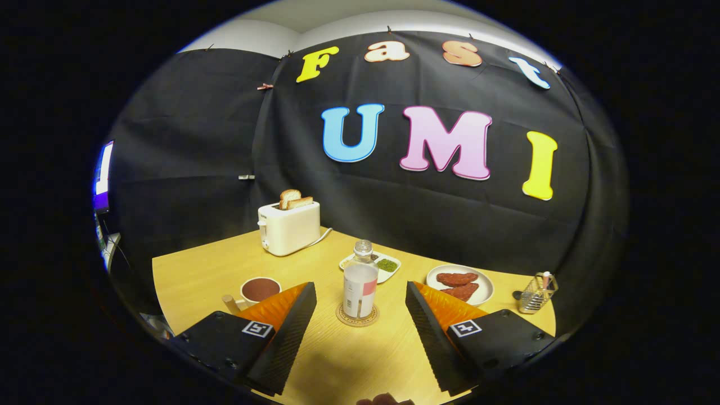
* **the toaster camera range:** 22 inches
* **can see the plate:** true
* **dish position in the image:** 388,269
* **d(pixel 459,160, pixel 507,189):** 9 inches
